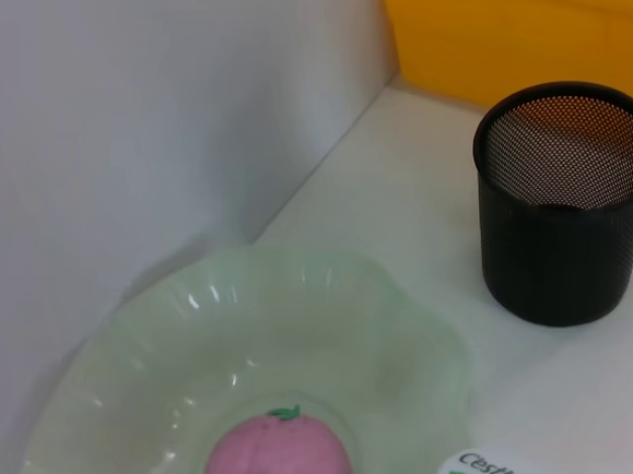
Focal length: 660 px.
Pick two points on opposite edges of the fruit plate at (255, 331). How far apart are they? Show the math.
Real size ~ 19.4 cm
Edges: (74, 360), (468, 360)
Size in pixels = 468 - 74 = 394 px
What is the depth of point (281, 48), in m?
0.39
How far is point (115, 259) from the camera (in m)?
0.34
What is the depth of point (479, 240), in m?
0.41
